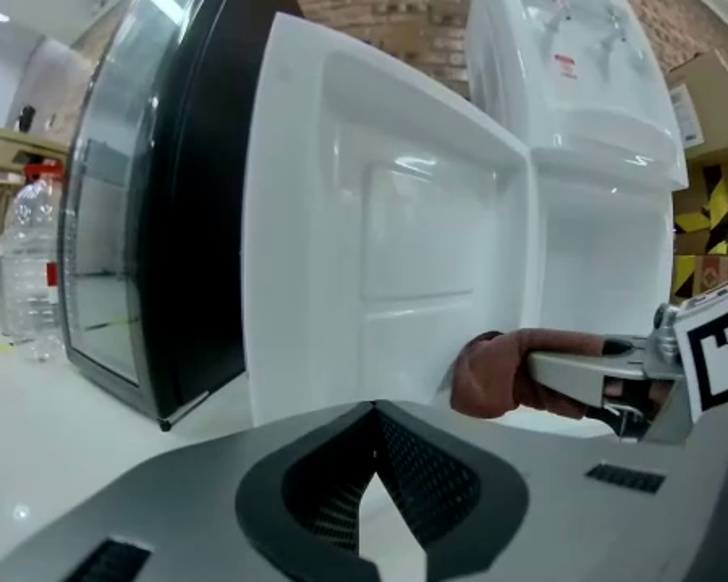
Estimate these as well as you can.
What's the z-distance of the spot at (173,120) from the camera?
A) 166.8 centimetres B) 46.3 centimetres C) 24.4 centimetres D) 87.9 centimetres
C
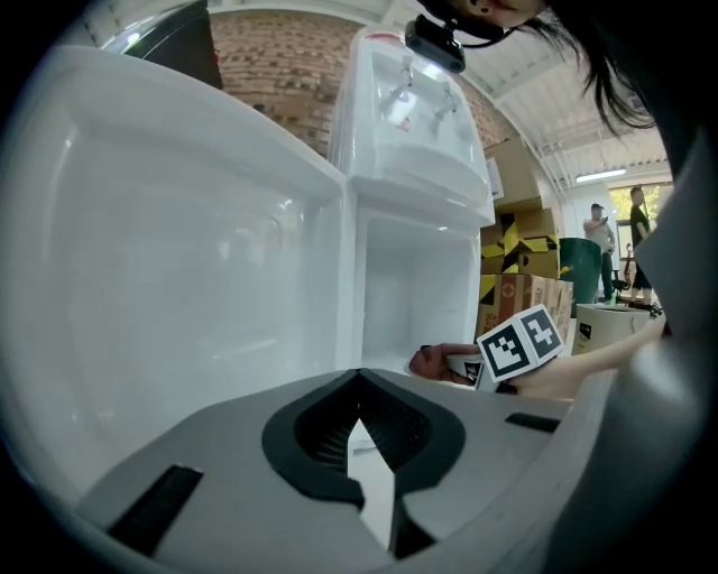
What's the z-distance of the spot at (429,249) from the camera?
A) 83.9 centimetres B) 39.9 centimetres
B
